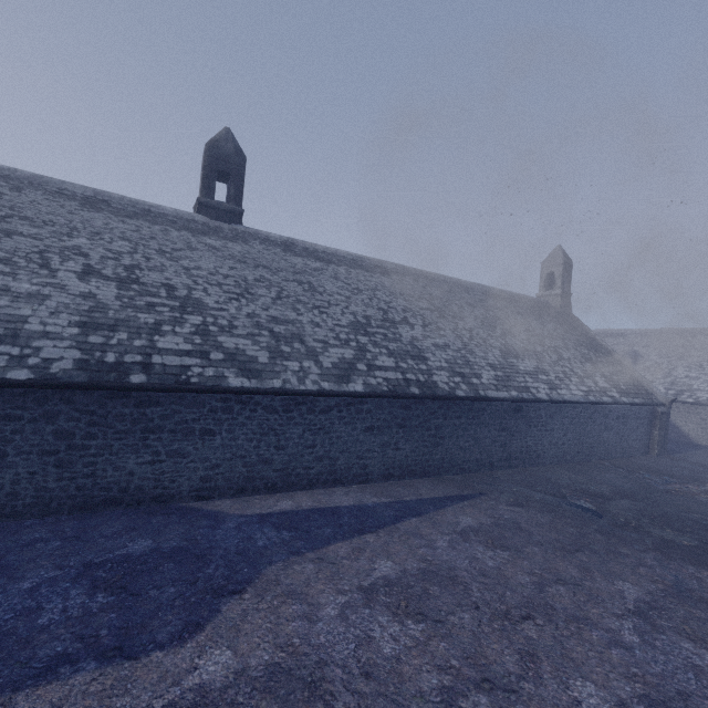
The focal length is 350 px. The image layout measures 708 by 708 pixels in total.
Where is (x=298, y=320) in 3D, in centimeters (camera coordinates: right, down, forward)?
(-192, -116, 1219)

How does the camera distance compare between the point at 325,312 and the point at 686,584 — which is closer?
the point at 686,584

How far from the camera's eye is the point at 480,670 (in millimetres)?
4668

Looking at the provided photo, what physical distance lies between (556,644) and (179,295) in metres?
11.6

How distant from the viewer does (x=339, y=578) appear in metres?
6.33

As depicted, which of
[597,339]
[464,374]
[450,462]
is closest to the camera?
[450,462]

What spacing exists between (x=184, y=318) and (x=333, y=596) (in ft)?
26.0

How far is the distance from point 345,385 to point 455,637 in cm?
655

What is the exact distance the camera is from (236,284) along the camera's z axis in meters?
12.3

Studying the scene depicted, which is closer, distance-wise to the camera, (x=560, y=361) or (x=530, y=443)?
(x=530, y=443)

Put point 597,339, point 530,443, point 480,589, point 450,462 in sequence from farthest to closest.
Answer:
1. point 597,339
2. point 530,443
3. point 450,462
4. point 480,589

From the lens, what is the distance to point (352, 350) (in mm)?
12062

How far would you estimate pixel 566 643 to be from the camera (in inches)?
208

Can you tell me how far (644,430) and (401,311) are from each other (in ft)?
51.4

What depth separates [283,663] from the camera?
451 cm

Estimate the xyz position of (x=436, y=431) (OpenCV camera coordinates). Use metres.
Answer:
(2.89, 2.73, 12.40)

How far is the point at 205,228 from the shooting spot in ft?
46.8

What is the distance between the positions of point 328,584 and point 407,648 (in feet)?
5.58

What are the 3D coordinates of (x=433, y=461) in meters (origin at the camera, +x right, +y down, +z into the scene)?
(2.77, 3.77, 12.38)

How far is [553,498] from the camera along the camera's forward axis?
1139cm

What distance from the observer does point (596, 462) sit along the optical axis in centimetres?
1666

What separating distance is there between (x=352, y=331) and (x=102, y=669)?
10281 millimetres
